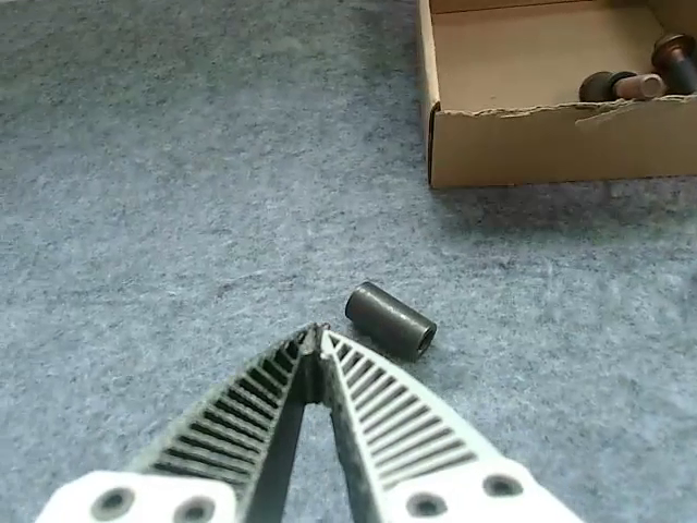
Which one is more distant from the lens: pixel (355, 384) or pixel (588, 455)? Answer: Pixel (588, 455).
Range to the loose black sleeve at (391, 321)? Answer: 19.2 centimetres.
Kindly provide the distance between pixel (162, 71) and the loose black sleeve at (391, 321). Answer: 24.9 centimetres.
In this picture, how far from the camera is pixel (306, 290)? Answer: 22.3 centimetres.
